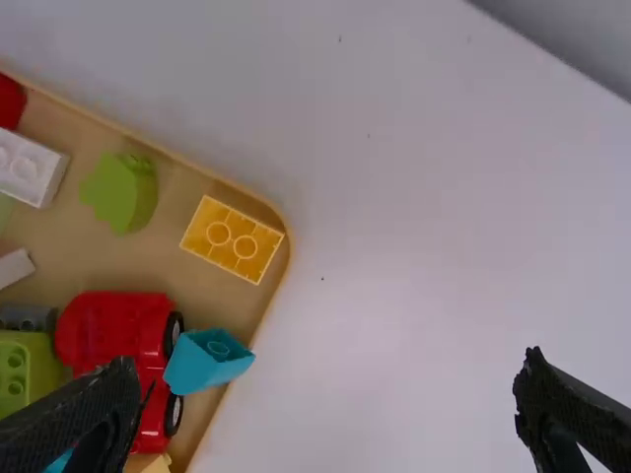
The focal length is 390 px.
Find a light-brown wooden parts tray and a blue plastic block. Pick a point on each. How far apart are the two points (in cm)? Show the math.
Light-brown wooden parts tray: pixel (77, 255), depth ≈ 22.9 cm
Blue plastic block: pixel (209, 359), depth ≈ 20.4 cm
Difference in the image plane ≈ 10.2 cm
Depth difference = 22.9 − 20.4 = 2.5 cm
Straight-line distance = √(difference in the image plane² + depth difference²) = √(10.2² + 2.5²) = 10.5 cm
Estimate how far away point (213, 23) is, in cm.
22.0
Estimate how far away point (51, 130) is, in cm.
21.8
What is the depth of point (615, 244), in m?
0.253
